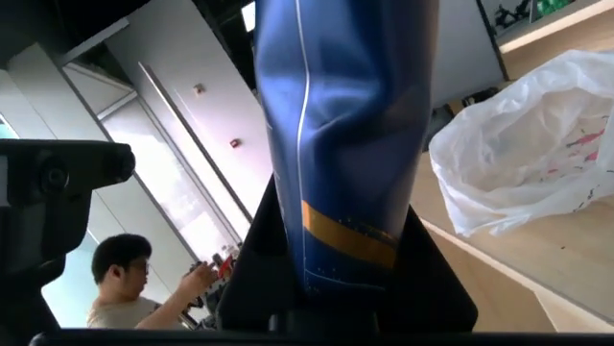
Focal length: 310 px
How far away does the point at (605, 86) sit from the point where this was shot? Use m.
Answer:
0.456 meters.
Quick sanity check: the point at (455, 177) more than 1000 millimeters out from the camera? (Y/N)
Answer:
N.
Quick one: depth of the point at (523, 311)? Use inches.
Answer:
45.9 inches.
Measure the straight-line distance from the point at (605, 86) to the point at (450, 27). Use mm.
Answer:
453 millimeters.
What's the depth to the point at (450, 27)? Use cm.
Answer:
82.3 centimeters.
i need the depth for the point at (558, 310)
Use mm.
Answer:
313 millimeters.
